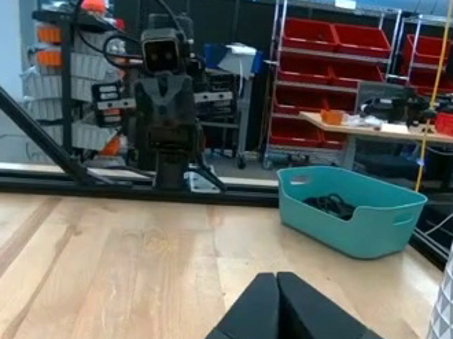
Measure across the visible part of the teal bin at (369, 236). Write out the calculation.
Real size ≈ 20.3 cm
Edge pixels: (280, 191), (411, 233)
Size in the image = √((411 − 280)² + (233 − 191)²) = 138 px
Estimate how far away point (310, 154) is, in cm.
458.0
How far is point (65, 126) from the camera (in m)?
2.649
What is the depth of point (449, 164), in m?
3.664
